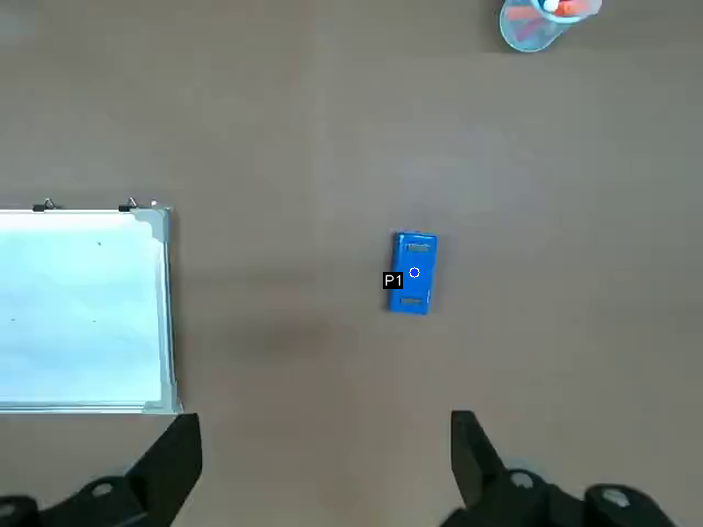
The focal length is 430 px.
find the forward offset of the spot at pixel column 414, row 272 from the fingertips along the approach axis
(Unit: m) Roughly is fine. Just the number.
0.41

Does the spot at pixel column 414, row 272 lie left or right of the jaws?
right

